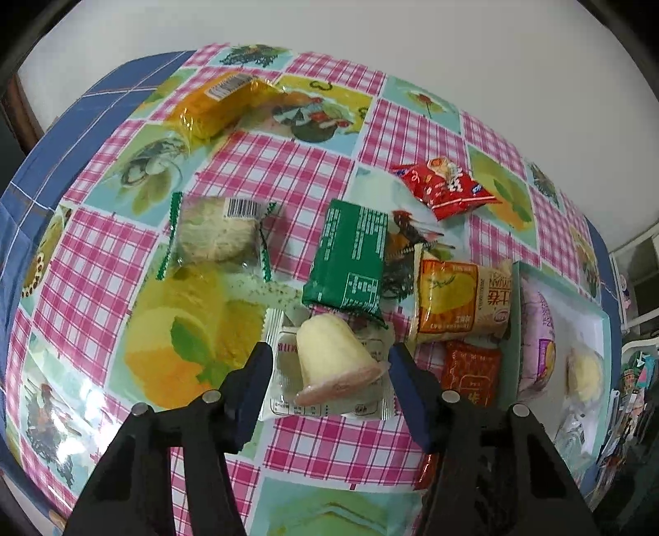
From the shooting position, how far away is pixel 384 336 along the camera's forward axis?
0.153m

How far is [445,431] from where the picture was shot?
0.209 feet

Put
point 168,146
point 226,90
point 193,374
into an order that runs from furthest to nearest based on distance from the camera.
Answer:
point 168,146 > point 226,90 > point 193,374

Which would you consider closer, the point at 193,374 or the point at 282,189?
the point at 193,374

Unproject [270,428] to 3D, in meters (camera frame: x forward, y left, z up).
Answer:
(0.131, 0.034, -0.086)

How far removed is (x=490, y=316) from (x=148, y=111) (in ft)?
1.310

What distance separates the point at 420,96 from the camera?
0.844 feet

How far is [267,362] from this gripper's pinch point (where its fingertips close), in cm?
3.8

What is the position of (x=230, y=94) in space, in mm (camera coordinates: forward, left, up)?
(160, 84, 161)

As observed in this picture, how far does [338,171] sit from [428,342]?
15.2 cm

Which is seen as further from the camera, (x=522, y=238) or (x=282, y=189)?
(x=522, y=238)

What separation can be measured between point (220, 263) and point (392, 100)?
0.274 meters

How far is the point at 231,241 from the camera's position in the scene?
14.3 centimetres

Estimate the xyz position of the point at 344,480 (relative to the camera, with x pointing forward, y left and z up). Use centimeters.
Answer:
(12.6, -1.0, -12.7)

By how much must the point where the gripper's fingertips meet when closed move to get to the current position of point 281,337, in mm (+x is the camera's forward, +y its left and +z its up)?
(1, 24, 6)

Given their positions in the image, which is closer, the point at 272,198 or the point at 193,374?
the point at 193,374

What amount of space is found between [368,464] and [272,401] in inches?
3.07

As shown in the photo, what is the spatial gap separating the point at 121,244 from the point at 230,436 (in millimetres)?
172

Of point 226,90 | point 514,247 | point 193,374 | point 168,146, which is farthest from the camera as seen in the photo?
point 514,247

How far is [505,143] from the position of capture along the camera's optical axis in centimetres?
27.8

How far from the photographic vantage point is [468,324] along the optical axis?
14.8cm

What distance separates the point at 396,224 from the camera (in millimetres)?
195

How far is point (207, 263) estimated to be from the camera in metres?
0.137

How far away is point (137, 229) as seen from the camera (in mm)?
151

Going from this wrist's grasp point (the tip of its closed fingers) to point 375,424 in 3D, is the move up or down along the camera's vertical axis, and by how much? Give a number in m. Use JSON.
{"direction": "down", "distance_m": 0.056}

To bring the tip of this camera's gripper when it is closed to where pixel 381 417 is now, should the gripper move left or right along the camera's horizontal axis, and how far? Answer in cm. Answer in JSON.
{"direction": "right", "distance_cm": 3.4}

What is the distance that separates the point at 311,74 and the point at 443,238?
0.250m
